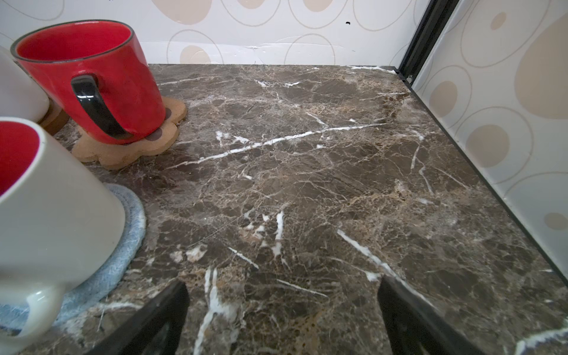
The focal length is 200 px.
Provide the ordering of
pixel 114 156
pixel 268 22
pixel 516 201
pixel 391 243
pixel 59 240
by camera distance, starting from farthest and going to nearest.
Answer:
pixel 268 22 > pixel 516 201 > pixel 114 156 > pixel 391 243 > pixel 59 240

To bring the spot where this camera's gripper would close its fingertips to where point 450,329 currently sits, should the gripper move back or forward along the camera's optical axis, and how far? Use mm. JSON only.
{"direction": "back", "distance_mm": 31}

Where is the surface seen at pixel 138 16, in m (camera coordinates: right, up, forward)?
(-0.246, 0.252, 0.333)

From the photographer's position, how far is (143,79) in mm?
199

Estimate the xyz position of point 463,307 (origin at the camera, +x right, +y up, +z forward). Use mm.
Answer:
(136, -93, 151)

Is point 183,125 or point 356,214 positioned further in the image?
point 183,125

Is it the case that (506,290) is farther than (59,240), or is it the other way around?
(506,290)

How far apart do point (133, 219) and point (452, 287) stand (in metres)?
0.270

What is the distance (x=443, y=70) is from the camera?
347 mm

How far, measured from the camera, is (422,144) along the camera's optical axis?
253 millimetres

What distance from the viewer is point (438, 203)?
0.665 ft

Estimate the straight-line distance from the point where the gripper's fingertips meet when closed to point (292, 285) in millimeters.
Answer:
66

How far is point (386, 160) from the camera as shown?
234 mm

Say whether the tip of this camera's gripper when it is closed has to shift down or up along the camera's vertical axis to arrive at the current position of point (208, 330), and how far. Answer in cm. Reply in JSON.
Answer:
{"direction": "down", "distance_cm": 4.8}

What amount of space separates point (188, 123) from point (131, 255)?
157 mm

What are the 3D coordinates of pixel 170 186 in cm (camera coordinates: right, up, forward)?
(-11.4, -0.9, 20.0)

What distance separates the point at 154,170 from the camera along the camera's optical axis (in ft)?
0.690

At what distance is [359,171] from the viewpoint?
223mm

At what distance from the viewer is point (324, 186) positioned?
0.209 metres

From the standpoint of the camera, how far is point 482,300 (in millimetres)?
154

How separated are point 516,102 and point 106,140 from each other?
487 millimetres

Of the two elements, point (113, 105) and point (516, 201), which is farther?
point (516, 201)

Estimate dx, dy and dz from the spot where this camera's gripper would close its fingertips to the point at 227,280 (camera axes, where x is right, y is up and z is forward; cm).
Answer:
(-4.3, -2.5, 6.0)

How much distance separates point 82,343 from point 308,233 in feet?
0.559

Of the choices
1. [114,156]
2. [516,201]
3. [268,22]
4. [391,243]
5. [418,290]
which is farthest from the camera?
[268,22]

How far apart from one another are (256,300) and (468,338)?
152 millimetres

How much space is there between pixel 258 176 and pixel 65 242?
5.70 inches
